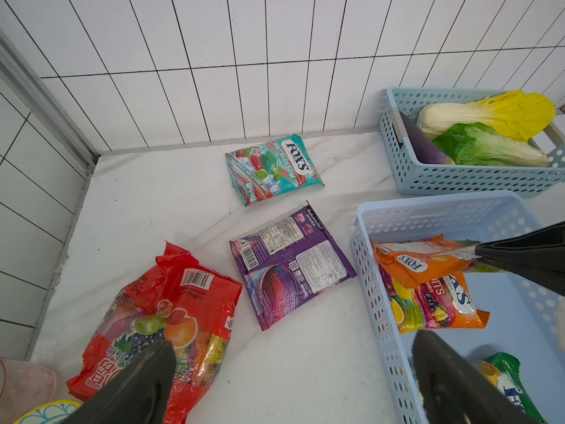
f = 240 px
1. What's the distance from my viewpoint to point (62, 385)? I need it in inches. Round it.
It's about 11in away.
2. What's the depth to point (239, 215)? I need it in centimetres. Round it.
Point (239, 215) sits about 42cm away.
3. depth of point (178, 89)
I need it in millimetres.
Point (178, 89) sits about 432mm away.
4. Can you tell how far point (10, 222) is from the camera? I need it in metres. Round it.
Looks like 0.34m.
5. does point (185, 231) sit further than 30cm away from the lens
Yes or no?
Yes
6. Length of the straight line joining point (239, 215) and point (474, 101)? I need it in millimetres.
Looks like 520mm.
